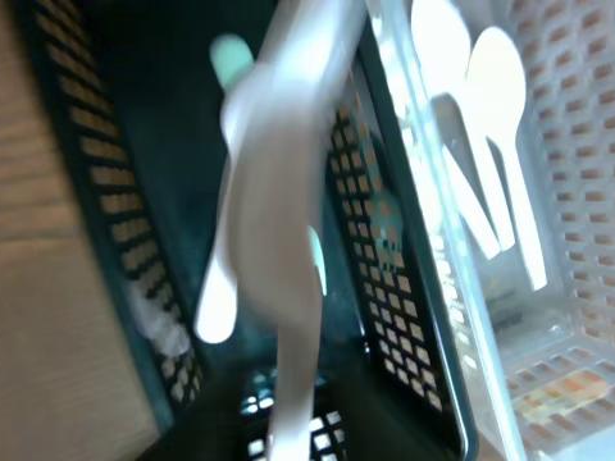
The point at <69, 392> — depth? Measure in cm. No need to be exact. 23 cm
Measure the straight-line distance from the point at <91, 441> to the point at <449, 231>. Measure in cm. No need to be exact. 23 cm
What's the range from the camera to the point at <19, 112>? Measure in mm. 213 mm
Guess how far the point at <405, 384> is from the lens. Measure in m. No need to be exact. 0.23 m
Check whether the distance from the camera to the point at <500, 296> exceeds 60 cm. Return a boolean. false
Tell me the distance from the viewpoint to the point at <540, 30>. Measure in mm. 244 mm
